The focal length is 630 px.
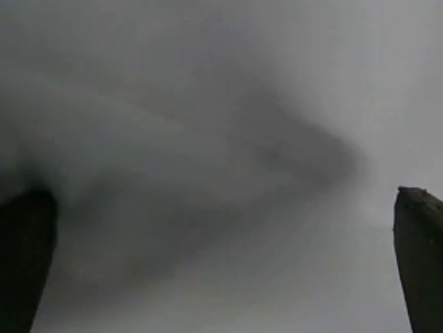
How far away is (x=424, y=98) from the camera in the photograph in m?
0.18

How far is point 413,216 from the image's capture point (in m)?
0.13

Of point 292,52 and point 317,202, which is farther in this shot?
point 317,202

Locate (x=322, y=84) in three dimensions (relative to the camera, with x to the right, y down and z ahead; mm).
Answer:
(27, -22, 166)

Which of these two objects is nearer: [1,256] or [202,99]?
[1,256]

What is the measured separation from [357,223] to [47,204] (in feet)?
0.33

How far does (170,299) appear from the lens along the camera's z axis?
19.2 cm

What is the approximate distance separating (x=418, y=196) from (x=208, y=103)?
5.5 cm

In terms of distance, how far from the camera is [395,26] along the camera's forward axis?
163 mm

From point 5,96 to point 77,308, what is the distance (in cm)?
7.0

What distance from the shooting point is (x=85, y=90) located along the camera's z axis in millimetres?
143

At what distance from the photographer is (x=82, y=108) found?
145 mm

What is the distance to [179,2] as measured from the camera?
139 mm

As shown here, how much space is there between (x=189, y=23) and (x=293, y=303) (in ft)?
0.37

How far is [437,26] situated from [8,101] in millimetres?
113

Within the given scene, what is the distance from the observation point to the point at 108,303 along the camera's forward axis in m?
0.18

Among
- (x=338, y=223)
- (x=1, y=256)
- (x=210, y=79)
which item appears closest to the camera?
(x=1, y=256)

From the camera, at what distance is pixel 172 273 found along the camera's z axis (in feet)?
0.61

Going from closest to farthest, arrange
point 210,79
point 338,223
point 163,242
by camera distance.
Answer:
point 210,79 → point 163,242 → point 338,223

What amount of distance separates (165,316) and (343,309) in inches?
2.72

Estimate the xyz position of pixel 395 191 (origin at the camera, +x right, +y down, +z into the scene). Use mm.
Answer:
(56, 8, 202)

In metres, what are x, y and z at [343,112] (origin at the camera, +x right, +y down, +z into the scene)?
(0.034, -0.015, 0.174)

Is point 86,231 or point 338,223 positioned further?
point 338,223
